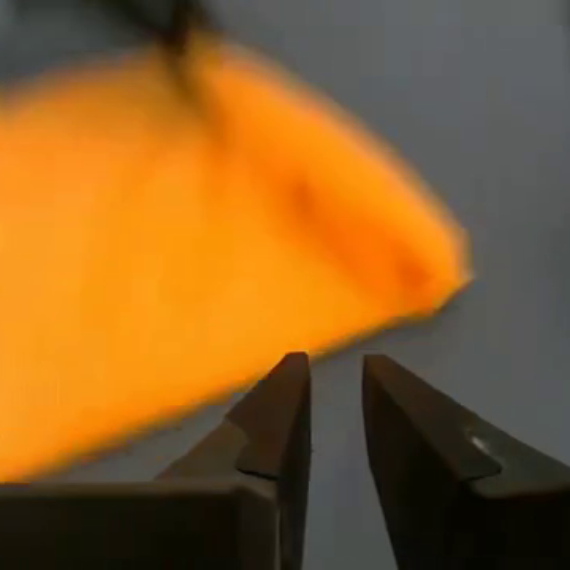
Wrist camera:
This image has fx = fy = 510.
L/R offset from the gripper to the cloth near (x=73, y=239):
Left: 3 in.
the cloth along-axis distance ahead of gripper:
3 in.
